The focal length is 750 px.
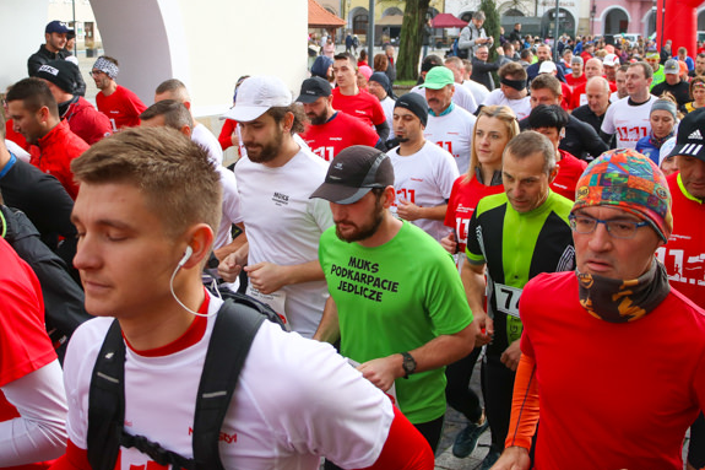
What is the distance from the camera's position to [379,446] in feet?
6.21

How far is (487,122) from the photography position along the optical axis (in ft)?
16.7

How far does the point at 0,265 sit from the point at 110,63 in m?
7.42

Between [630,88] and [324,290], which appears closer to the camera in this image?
[324,290]

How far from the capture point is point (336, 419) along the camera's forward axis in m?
1.79

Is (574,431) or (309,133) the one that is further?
(309,133)

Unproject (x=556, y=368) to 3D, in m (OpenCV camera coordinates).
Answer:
(0.65, 0.43, 2.39)

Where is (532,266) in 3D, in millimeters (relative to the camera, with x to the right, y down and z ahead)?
(941, 166, 3880)

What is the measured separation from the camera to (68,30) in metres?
11.4

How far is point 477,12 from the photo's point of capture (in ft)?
59.4

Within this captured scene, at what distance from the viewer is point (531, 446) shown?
2648 mm

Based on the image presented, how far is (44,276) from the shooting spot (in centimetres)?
330

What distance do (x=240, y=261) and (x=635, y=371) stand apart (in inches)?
114

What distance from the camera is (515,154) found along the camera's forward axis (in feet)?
12.6

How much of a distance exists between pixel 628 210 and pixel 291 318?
8.32 ft

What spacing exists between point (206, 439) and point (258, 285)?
2300mm

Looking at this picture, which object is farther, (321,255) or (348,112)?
(348,112)

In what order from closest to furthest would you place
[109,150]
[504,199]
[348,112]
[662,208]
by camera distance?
[109,150]
[662,208]
[504,199]
[348,112]

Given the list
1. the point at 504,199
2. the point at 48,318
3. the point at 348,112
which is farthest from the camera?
the point at 348,112

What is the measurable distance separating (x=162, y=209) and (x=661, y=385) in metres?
1.51

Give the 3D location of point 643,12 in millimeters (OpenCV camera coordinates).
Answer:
(30078, -22953, 74946)

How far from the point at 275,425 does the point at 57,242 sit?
350 cm

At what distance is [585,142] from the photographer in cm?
672
